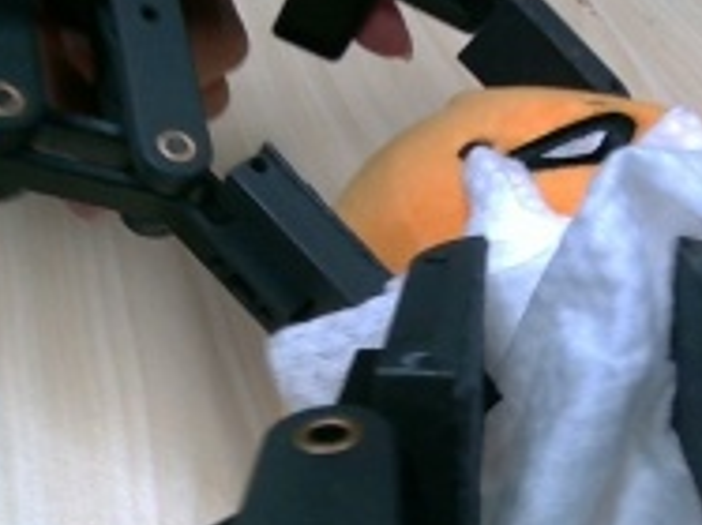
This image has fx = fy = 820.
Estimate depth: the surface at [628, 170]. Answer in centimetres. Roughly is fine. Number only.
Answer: 11
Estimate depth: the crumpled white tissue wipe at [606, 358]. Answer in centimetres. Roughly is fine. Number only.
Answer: 9
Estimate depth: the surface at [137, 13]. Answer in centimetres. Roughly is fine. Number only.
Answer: 13
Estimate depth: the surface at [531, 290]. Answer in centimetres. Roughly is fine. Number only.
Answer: 10
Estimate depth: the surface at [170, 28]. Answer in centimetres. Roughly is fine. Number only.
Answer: 13
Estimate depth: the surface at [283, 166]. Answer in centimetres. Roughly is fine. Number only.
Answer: 13
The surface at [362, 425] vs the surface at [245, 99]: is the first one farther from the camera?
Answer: no
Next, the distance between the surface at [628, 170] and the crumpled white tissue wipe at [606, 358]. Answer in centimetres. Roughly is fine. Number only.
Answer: 3
